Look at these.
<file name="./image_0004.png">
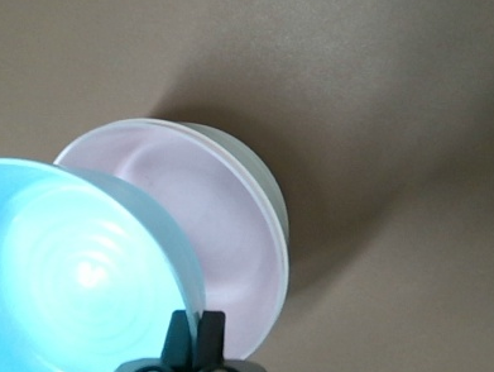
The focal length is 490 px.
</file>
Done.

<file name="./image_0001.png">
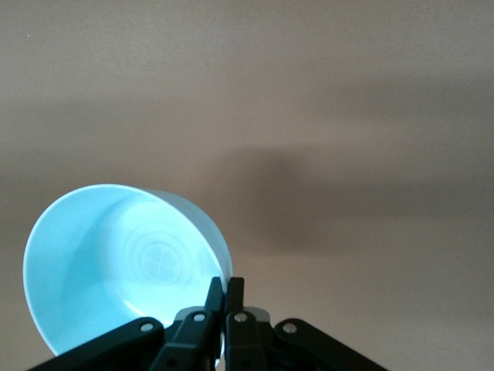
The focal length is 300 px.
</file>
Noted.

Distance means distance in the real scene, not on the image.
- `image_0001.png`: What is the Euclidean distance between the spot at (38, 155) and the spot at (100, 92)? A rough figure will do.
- 109 millimeters
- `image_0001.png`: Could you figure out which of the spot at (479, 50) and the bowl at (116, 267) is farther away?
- The spot at (479, 50), it's more distant.
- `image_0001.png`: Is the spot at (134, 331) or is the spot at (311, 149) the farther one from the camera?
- The spot at (311, 149) is further away.
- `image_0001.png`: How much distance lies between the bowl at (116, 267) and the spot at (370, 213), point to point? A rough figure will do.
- 236 millimeters or so.
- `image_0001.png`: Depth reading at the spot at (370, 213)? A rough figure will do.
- 300 millimeters, roughly.
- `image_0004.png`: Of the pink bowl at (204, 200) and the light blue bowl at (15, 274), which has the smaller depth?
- The light blue bowl is in front.
